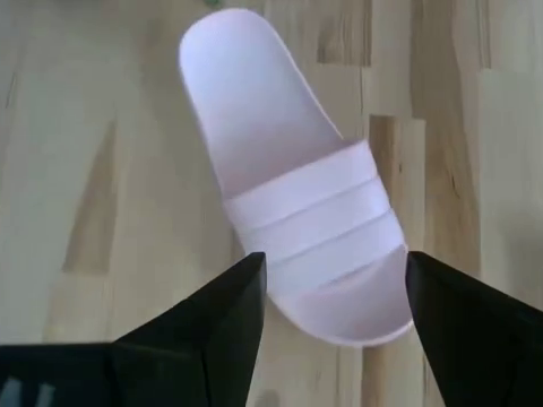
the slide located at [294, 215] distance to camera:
215mm
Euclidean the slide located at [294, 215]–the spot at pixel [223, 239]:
75mm
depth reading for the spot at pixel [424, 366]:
252mm
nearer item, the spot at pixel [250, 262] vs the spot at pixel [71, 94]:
the spot at pixel [250, 262]
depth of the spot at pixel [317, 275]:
222mm
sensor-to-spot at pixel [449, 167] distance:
272mm
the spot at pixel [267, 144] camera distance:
258mm
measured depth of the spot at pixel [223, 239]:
270mm
